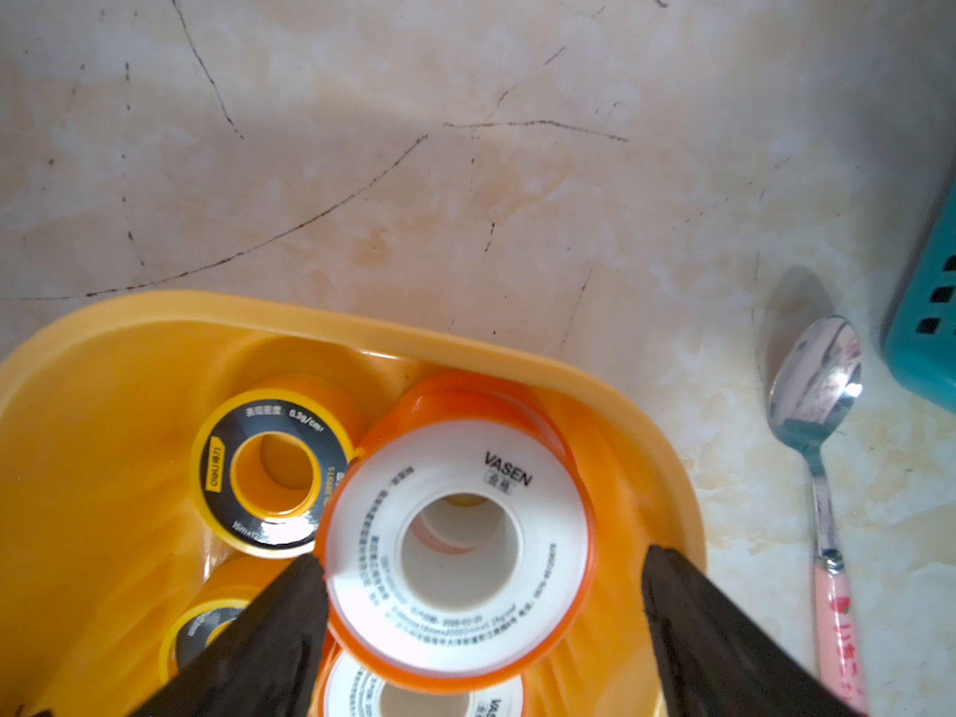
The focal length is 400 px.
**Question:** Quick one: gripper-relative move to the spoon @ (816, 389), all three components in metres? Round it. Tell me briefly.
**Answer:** Estimate: 0.12 m right, 0.01 m up and 0.06 m forward.

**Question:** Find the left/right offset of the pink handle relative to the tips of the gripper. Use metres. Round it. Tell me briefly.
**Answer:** Looks like 0.15 m right.

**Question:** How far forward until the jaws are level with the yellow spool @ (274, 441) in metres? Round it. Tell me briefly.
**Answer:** About 0.05 m, forward only.

